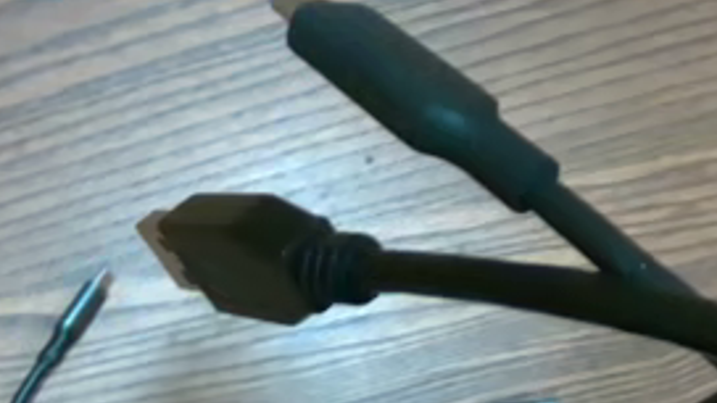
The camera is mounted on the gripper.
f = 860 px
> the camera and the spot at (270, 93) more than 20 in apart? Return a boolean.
False
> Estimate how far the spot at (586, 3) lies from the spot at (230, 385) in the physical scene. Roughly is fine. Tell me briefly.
It comes to 10 in.
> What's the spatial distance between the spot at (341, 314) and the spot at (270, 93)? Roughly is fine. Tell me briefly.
Close to 4 in.
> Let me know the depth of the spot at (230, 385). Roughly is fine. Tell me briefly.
Looks like 14 in.
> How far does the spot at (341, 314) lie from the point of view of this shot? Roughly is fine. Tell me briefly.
I'd estimate 14 in.
